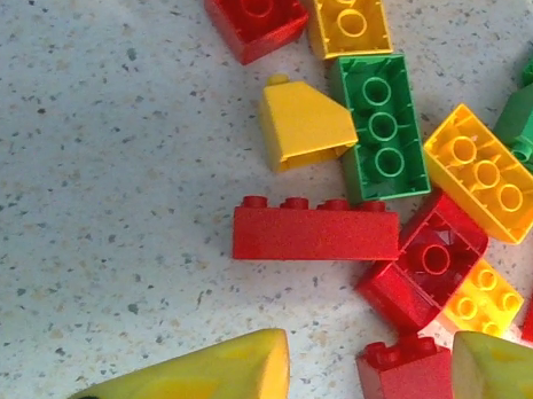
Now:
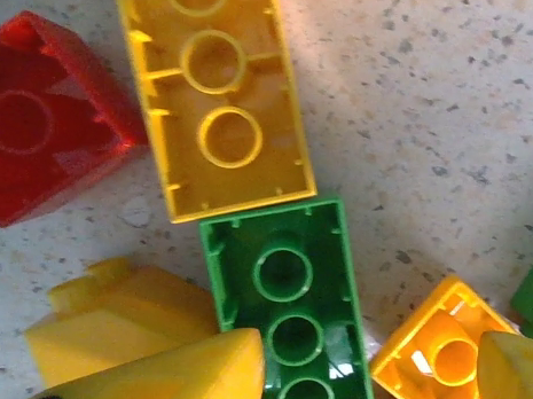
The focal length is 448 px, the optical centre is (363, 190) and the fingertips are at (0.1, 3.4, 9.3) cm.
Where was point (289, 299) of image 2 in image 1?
[380, 104]
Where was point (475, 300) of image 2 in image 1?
[470, 114]
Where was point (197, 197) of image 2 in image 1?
[338, 46]
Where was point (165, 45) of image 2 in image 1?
out of view
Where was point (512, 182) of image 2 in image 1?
[476, 84]
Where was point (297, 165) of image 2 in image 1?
[384, 37]
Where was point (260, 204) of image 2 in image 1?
[367, 53]
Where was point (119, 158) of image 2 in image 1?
[301, 26]
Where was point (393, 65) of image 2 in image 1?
[413, 19]
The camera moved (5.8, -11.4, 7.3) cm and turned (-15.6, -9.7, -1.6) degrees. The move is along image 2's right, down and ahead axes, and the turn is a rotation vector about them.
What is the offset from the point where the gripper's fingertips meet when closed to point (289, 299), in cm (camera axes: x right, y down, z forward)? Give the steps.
Same point in image 1: (380, 104)
Lens distortion: small
Corrected for the turn = (380, 104) rotated by (15.6, 9.7, 1.6) degrees = (468, -35)
Parallax in y = -35 - 299 = -334 px
Pixels from centre = -35 - 190 = -225 px
Depth = (focal length · move down - pixels from centre · move ahead) / parallax = (448 · (-11.4) - (-225) · 7.3) / (-334) = (-5107.2 - (-1642.5)) / (-334) = -3464.7 / (-334) = 10.4 cm
Right of the camera = (x - centre x) · depth / focal length = (289 - 363) · 10.4 / 448 = -1.7 cm
Down from the camera = (y - centre y) · depth / focal length = (299 - 190) · 10.4 / 448 = 2.5 cm
From the fingertips = (right, down, depth) - fingertips = (-1.7, 2.5, 10.4) - (0.1, 3.4, 9.3) = (-1.8, -0.9, 1.1) cm
Between the fingers? maybe
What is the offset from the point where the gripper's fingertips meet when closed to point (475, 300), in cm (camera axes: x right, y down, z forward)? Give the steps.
Same point in image 1: (470, 114)
Lens distortion: small
Corrected for the turn = (470, 114) rotated by (15.6, 9.7, 1.6) degrees = (574, -26)
Parallax in y = -26 - 300 = -326 px
Pixels from centre = -26 - 190 = -216 px
Depth = (focal length · move down - pixels from centre · move ahead) / parallax = (448 · (-11.4) - (-216) · 7.3) / (-326) = (-5107.2 - (-1576.8)) / (-326) = -3530.4 / (-326) = 10.8 cm
Right of the camera = (x - centre x) · depth / focal length = (475 - 363) · 10.8 / 448 = 2.7 cm
Down from the camera = (y - centre y) · depth / focal length = (300 - 190) · 10.8 / 448 = 2.7 cm
From the fingertips = (right, down, depth) - fingertips = (2.7, 2.7, 10.8) - (0.1, 3.4, 9.3) = (2.6, -0.7, 1.5) cm
Between the fingers? no
